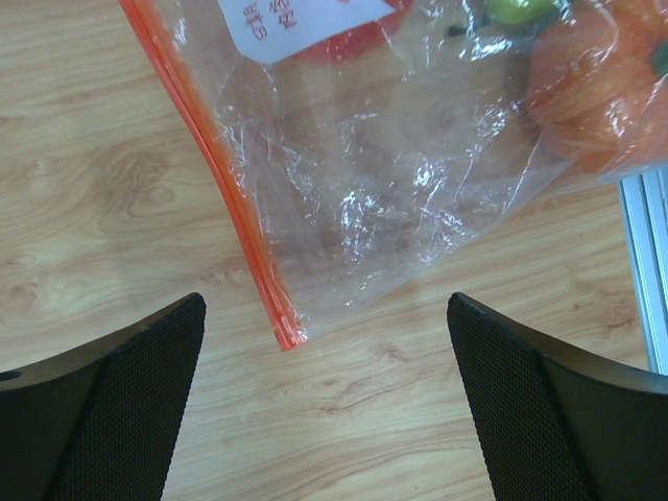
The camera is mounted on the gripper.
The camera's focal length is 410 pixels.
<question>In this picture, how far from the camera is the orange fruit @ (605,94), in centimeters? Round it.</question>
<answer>About 16 cm from the camera.</answer>
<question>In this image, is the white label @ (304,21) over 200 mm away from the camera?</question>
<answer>no</answer>
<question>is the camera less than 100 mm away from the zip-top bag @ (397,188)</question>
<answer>no</answer>
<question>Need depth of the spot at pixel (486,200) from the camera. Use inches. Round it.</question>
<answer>Approximately 8 in.</answer>
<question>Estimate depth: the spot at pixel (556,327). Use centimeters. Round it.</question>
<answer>It's roughly 22 cm from the lens.</answer>
